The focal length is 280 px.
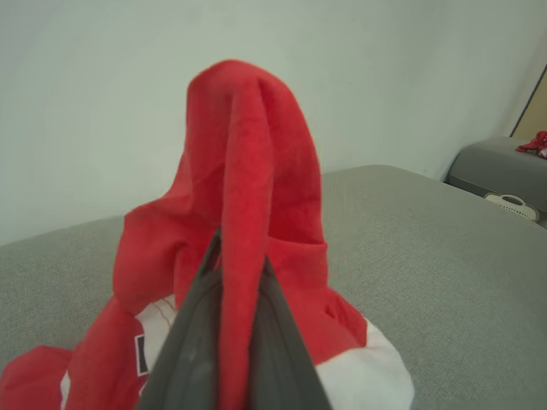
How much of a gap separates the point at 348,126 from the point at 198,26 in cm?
40.9

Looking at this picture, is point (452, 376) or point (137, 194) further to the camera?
point (137, 194)

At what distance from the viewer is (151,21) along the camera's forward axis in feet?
1.189

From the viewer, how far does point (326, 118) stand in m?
0.631

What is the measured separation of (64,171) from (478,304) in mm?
550

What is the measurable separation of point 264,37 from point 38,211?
44.3 cm

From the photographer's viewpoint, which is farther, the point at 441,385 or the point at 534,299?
the point at 534,299

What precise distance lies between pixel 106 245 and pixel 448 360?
361 millimetres

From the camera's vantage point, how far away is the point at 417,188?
24.51 inches

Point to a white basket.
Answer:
(511, 205)

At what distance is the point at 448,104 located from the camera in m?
0.901

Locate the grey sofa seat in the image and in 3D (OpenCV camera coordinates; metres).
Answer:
(424,245), at (0.213, 0.058, 0.413)

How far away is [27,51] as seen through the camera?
29.2cm

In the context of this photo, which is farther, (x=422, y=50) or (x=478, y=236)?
(x=422, y=50)

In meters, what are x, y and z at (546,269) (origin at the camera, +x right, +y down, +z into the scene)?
(0.389, 0.092, 0.411)

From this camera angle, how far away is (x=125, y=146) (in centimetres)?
40.8

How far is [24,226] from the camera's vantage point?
0.363 metres

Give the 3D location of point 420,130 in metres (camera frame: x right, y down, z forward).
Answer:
(0.432, -0.219, 0.878)

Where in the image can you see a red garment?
(543, 144)

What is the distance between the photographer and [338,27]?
21.54 inches
